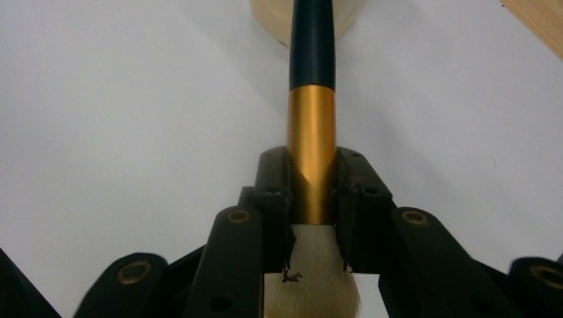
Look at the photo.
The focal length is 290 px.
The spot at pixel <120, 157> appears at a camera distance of 0.256 metres.
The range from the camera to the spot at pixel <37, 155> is 0.252 metres.
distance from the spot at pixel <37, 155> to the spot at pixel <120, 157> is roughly 0.071 metres
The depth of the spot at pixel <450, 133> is 0.273 metres.
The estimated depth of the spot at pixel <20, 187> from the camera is 0.249 metres.
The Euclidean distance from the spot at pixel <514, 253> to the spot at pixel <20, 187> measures 0.448 metres.
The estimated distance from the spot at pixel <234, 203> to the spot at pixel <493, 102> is 0.267 metres.
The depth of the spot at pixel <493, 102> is 0.279 metres.
